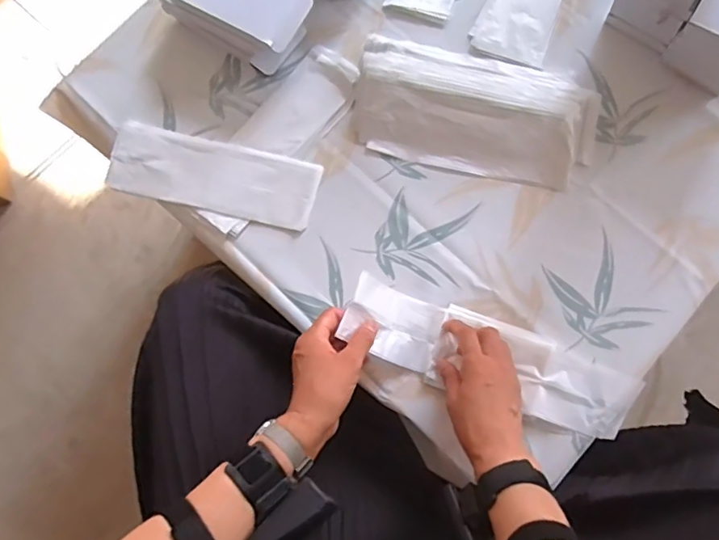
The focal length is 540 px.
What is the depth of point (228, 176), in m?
0.658
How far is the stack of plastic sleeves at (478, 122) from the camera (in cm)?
66.0
